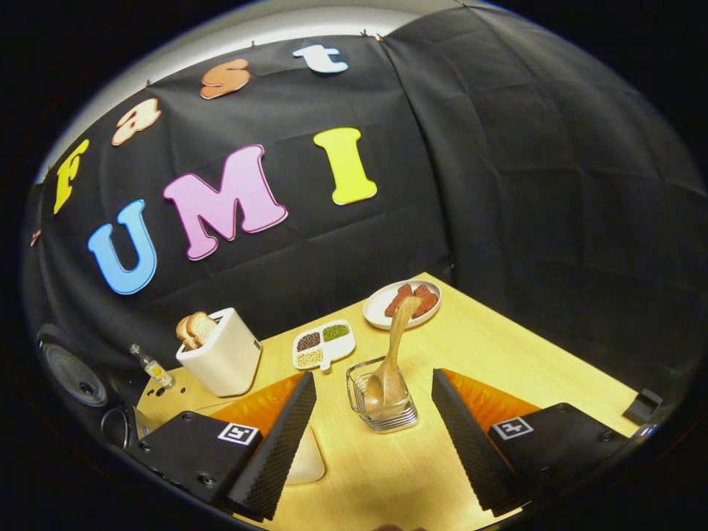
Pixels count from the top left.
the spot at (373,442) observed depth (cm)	25.4
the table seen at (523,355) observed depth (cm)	30.1
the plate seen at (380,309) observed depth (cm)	60.1
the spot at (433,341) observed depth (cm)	43.3
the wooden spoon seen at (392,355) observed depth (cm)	28.5
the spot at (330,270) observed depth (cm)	78.5
